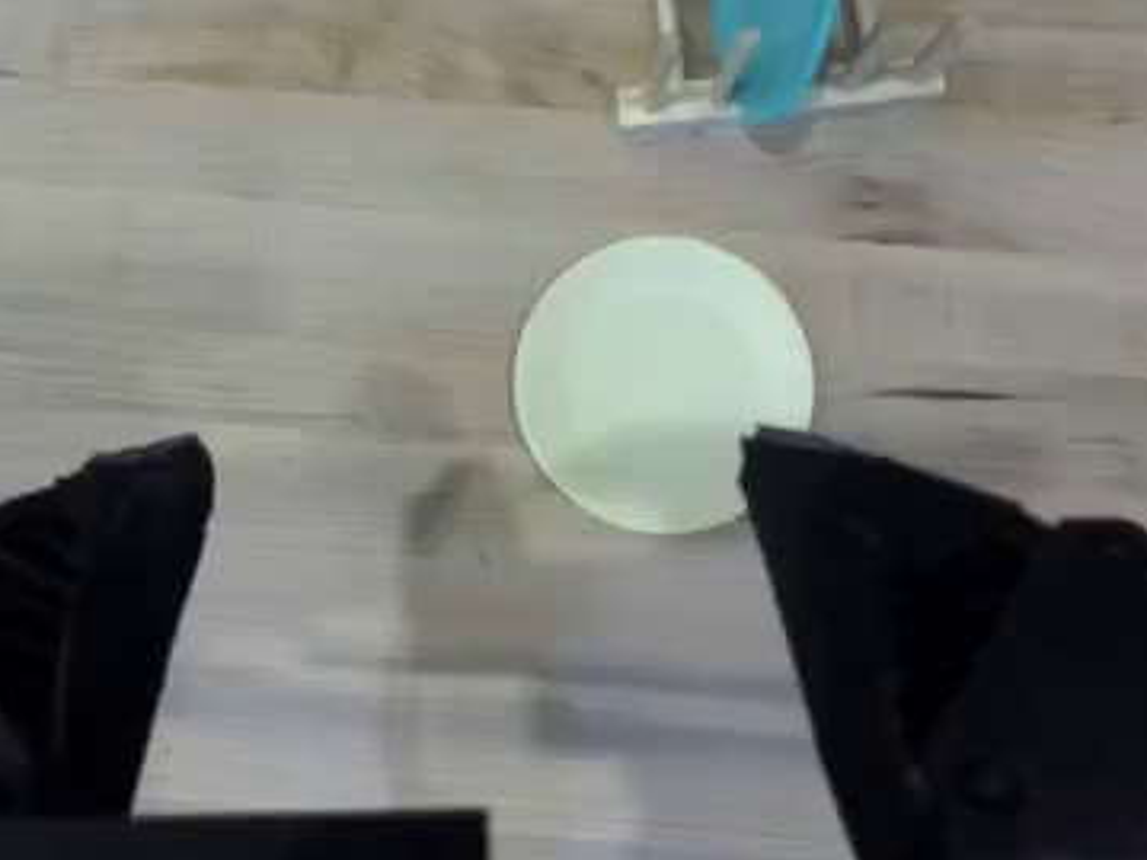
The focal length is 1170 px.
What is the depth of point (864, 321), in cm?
45.8
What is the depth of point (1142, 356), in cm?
45.4
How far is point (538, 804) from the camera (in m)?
0.442
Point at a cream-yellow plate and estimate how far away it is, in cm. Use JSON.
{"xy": [662, 385], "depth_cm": 45.0}
